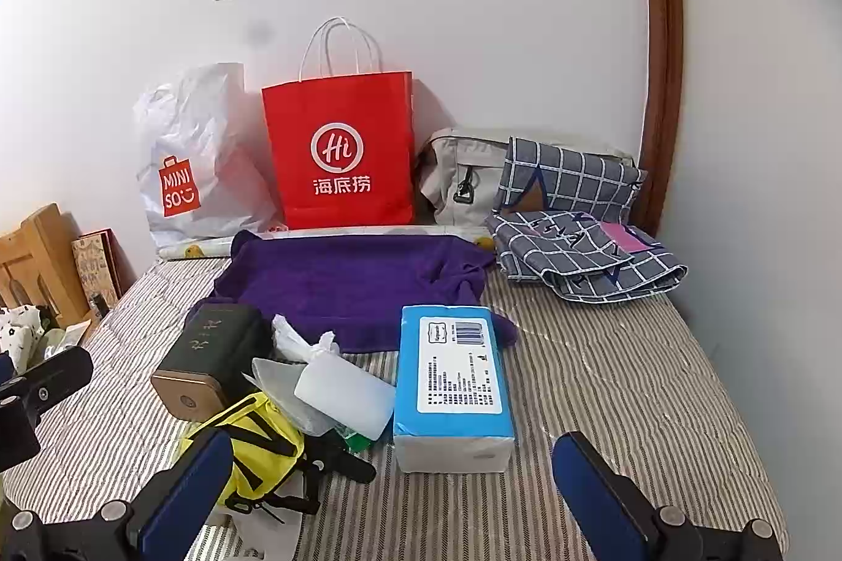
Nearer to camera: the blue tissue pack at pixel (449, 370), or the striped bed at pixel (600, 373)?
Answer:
the blue tissue pack
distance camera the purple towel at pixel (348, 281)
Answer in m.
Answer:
~0.526 metres
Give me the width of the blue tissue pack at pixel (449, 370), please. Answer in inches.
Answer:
~3.5 inches
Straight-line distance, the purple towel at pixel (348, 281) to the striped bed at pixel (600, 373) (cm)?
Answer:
~34.9 centimetres
